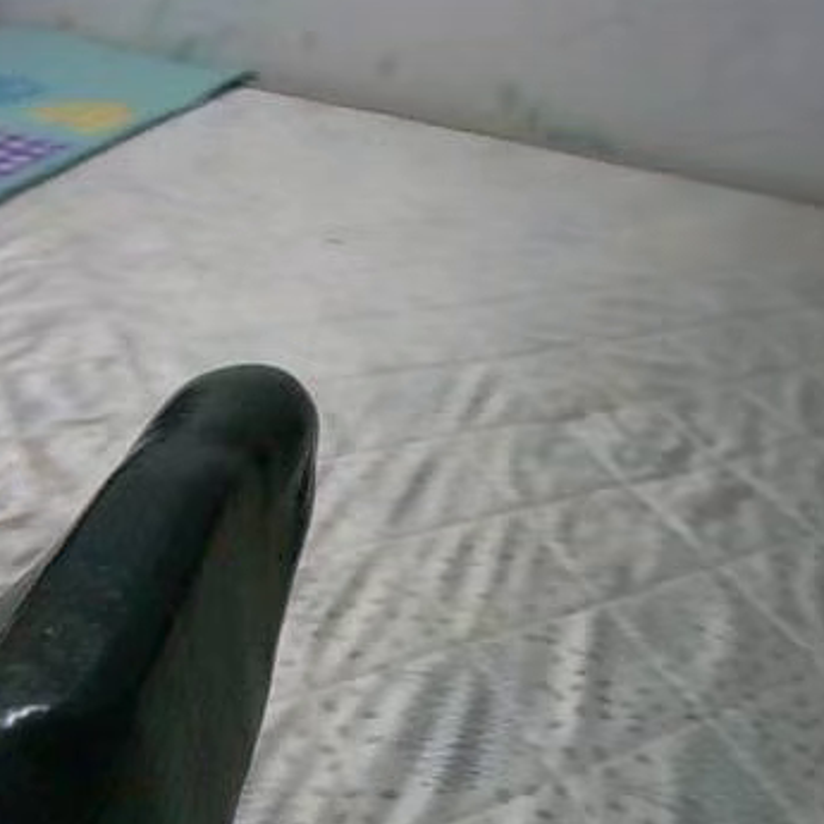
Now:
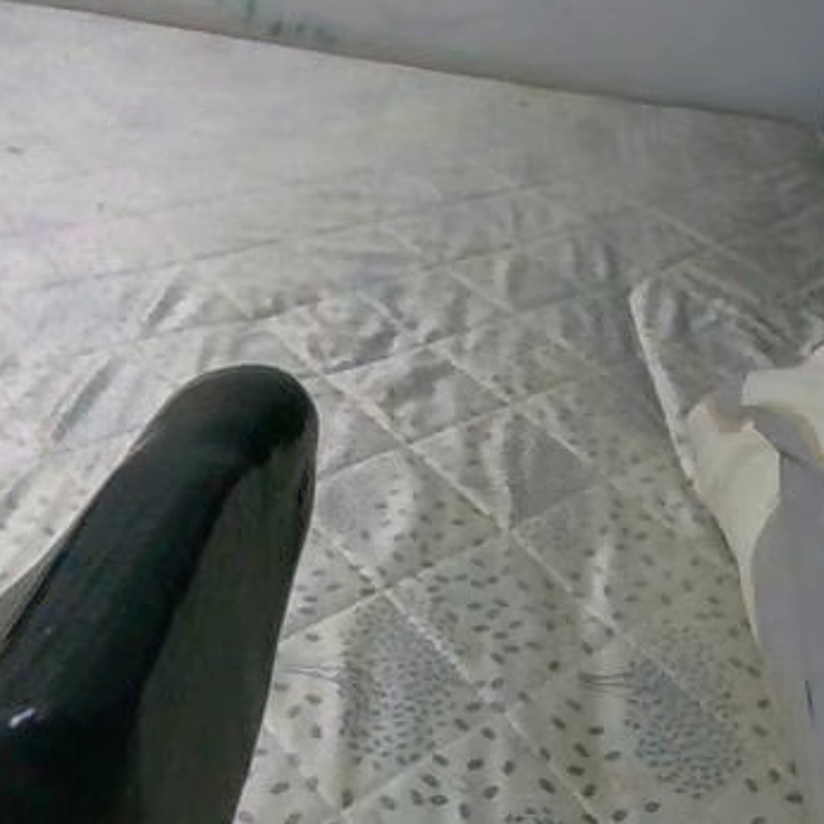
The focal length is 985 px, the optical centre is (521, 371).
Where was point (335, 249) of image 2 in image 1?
[629, 358]
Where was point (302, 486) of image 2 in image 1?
on the gripper
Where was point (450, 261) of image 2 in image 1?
[740, 378]
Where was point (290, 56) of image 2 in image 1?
[569, 162]
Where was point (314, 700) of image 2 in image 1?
out of view
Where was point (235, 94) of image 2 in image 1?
[523, 198]
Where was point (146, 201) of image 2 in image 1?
[453, 298]
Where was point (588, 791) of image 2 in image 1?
out of view
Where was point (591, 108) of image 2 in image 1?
out of view
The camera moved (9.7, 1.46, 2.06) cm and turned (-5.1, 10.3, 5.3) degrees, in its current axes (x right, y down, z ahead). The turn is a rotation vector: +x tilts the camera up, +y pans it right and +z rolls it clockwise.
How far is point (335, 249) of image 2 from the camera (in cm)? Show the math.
In image 1: (629, 358)
Lens distortion: small
With the camera's turn undone = (629, 358) rotated by (5.1, -10.3, -5.3) degrees = (446, 268)
Parallax in x = 446 - 335 = 111 px
Pixels from centre = 446 - 521 = -75 px
Depth = (focal length × move right - pixels from centre × move ahead) / parallax = (985 × 9.7 - (-75) × 2.06) / 111 = (9554.5 - (-154.5)) / 111 = 9709 / 111 = 87.5 cm
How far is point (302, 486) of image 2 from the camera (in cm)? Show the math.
In image 1: it moves with the camera, so can't triangulate
Depth ≈ 9.8 cm
